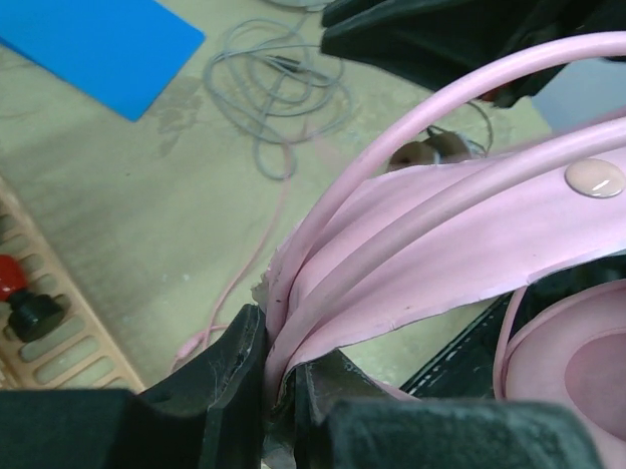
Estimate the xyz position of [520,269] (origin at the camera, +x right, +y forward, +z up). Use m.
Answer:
(0.041, 0.086, -0.007)

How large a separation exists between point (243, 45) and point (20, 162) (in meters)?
0.30

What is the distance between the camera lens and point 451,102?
0.09 meters

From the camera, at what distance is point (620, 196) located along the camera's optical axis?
0.09 meters

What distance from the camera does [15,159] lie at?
42.6cm

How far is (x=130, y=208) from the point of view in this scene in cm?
45.0

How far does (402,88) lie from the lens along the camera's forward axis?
2.081 feet

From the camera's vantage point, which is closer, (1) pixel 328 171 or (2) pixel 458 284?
(2) pixel 458 284

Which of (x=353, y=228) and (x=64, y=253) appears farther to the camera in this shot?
(x=64, y=253)

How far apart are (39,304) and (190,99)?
0.924 ft

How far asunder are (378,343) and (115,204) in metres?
0.33

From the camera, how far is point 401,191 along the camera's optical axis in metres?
0.11

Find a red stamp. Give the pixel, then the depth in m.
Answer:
(15, 287), 0.364 m

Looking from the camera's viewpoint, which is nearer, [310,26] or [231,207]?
[231,207]

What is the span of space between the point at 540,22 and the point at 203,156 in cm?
38.8

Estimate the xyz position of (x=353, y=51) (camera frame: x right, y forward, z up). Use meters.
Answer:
(0.020, 0.213, 0.090)

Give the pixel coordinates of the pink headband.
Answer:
(477, 226)

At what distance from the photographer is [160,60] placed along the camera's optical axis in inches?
20.13

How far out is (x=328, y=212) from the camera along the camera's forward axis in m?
0.10
